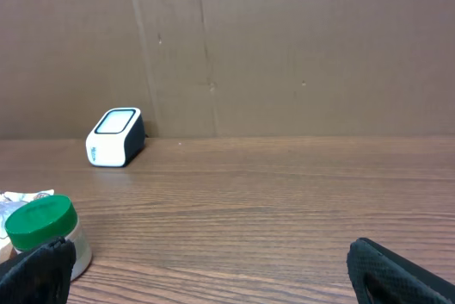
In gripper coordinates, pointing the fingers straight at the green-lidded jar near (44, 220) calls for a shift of 18.4 cm to the left and 12.0 cm down.
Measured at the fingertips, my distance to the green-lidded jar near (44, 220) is 27.4 cm.
